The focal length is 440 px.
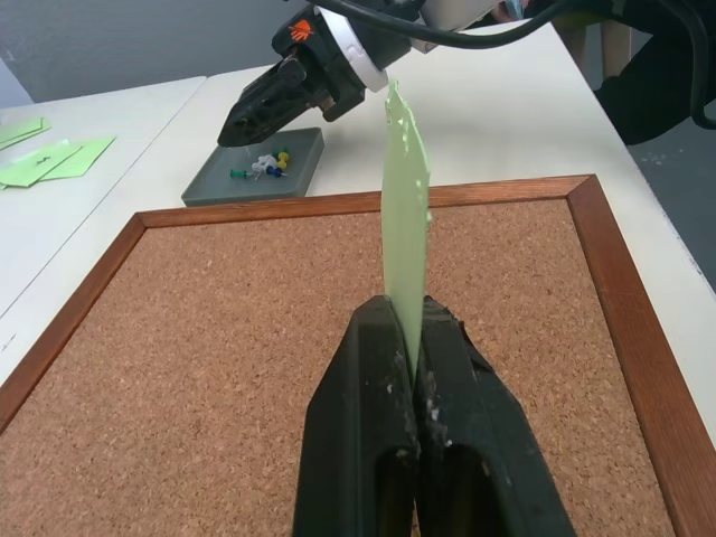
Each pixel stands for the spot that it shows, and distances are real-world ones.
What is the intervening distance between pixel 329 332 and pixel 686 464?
13.4 cm

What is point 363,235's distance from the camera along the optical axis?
0.241 m

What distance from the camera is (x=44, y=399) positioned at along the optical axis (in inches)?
8.10

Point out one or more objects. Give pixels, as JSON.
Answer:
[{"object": "note", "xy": [405, 214]}]

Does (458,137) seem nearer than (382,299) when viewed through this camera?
No

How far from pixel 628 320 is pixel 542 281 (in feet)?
0.122

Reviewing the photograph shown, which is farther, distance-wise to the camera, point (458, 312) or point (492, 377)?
point (458, 312)

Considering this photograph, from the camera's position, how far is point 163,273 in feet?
0.838

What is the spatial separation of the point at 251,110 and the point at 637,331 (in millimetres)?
245

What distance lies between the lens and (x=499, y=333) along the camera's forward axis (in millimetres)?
179

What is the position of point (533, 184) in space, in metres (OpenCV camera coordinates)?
(0.097, -0.049, 0.242)

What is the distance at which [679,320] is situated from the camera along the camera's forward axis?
0.180 metres

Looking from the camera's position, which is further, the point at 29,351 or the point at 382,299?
the point at 29,351

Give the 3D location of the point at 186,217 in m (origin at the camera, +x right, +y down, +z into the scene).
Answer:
(-0.112, -0.036, 0.289)

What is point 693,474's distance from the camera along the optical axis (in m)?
0.129

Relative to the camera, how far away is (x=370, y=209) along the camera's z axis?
254mm

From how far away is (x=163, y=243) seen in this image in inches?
10.92

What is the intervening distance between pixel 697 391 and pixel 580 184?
0.391ft
